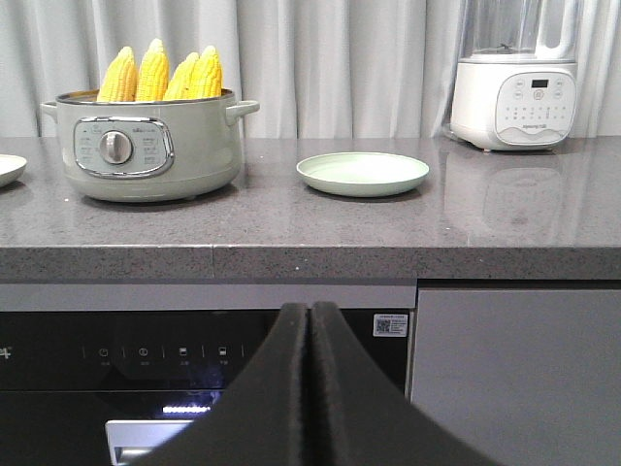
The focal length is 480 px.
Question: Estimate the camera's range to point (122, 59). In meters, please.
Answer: around 0.74 m

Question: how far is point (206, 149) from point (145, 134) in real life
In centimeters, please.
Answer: around 8 cm

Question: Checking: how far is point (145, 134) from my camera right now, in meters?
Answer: around 0.59 m

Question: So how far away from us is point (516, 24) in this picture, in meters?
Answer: around 0.96 m

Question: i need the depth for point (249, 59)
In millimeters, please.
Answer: around 1080 mm

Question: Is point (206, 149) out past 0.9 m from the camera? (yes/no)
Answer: no

